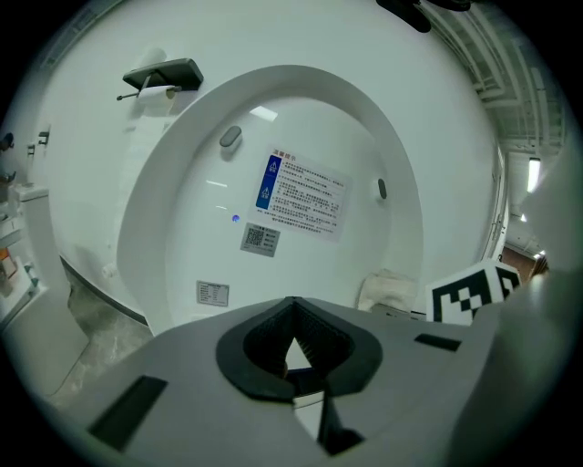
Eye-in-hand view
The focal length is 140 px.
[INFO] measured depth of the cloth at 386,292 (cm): 17.4
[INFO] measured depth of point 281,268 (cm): 20.1
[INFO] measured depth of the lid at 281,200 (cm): 19.3
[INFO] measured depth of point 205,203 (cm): 16.4
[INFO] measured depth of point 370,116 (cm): 19.4
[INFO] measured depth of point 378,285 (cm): 19.0
